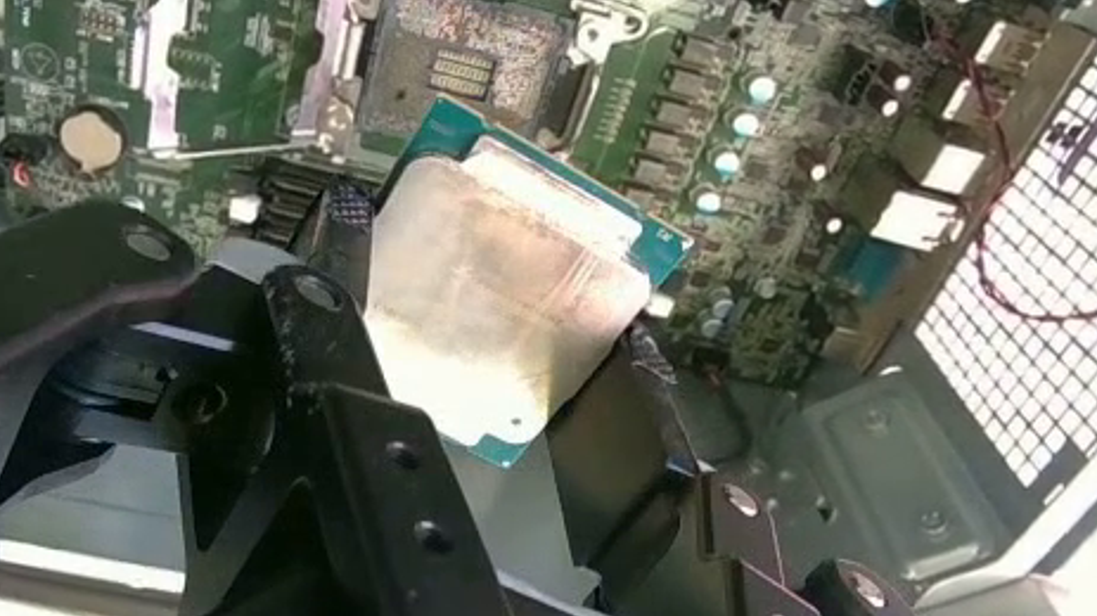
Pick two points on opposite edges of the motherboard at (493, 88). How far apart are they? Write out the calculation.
Physical span ~ 30.0 cm
Opposite edges: (8, 88), (960, 88)
Apparent span = 960 - 8 = 952 px
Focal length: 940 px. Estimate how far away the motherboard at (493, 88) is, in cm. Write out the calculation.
Depth = focal length * physical span / apparent span = 940 * 30.0 / 952 = 29.6 cm
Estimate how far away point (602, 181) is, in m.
0.320
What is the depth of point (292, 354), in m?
0.097
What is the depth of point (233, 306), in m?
0.111
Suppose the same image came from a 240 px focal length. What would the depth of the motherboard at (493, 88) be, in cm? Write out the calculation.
Depth = focal length * physical span / apparent span = 240 * 30.0 / 952 = 7.6 cm
